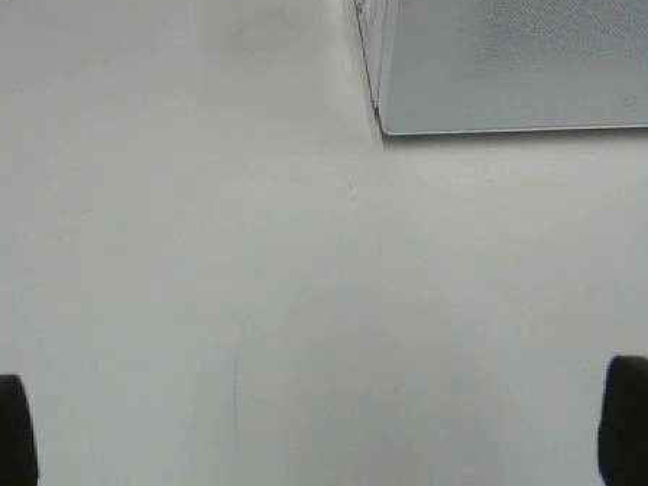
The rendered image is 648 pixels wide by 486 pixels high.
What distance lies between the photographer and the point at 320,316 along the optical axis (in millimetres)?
437

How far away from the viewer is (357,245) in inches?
18.74

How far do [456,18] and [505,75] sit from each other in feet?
0.217

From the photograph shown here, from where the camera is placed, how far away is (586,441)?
387mm

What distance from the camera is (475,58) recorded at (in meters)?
0.484

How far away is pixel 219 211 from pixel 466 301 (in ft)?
0.582

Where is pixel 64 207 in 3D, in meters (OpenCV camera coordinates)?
(-0.180, -0.025, 0.493)

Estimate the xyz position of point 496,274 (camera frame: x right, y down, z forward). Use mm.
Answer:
(111, 20, 462)

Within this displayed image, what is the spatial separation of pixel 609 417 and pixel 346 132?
448 mm

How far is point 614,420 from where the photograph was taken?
118 millimetres

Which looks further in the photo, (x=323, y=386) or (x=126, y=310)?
(x=126, y=310)

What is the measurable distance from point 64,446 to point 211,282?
0.128 metres

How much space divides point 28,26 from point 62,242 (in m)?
0.274

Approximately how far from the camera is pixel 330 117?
564 mm

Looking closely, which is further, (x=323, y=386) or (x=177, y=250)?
(x=177, y=250)

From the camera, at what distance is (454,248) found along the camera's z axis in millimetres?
476

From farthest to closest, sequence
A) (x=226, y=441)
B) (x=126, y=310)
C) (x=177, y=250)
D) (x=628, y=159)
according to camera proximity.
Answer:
(x=628, y=159) > (x=177, y=250) > (x=126, y=310) > (x=226, y=441)

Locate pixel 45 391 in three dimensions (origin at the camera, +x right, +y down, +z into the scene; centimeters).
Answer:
(-15.5, 8.2, 39.8)

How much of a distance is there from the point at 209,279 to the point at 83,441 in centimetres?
12.3

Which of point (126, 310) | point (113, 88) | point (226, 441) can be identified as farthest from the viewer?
point (113, 88)

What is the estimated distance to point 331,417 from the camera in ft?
1.286

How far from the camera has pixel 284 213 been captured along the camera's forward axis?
0.494 meters

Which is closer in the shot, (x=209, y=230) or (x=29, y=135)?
(x=209, y=230)
